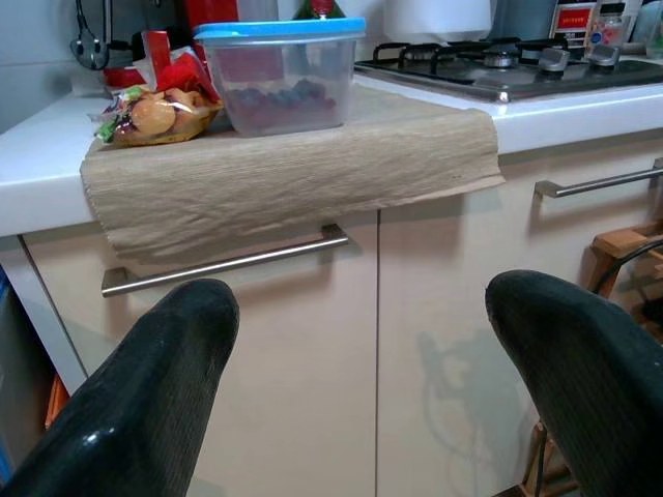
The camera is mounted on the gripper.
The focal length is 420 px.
### Pick the nearer of the point at <121, 347> and the point at <350, 232>.
The point at <121, 347>

### What's the distance to the point at <515, 234> from the camera position? Roughly is fine. Don't use digits.
Four hundred eighty-two millimetres

### How far does the camera sit from the point at <21, 425>? Roughly is fine. Don't use digits.
Three hundred thirteen millimetres

### From the viewpoint of this shot, is the point at <279, 162> under 600 millimetres away? (yes/no)
Yes

